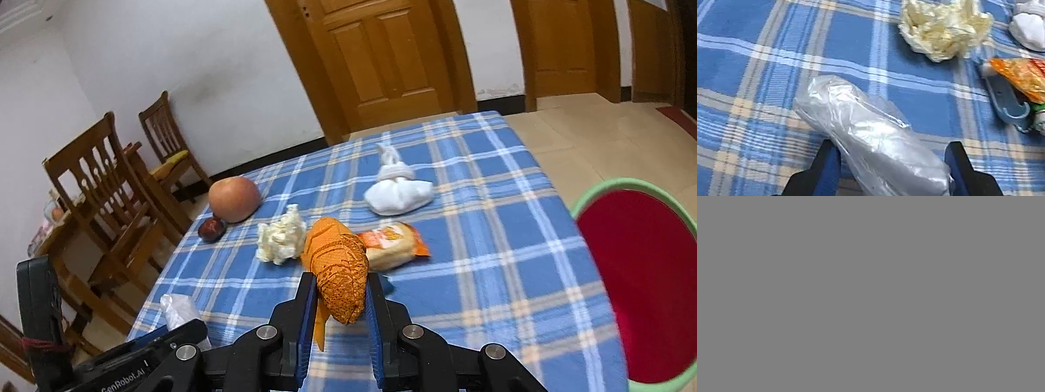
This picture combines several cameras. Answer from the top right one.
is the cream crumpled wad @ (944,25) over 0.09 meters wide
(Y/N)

N

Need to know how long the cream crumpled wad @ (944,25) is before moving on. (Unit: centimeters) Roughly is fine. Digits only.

7

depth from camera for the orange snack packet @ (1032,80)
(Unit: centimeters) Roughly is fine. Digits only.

20

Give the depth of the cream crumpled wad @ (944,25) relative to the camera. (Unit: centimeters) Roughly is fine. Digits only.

20

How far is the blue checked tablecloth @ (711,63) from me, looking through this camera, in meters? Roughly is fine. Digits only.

0.17

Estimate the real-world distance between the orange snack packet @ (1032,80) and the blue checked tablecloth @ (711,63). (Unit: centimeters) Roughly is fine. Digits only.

23

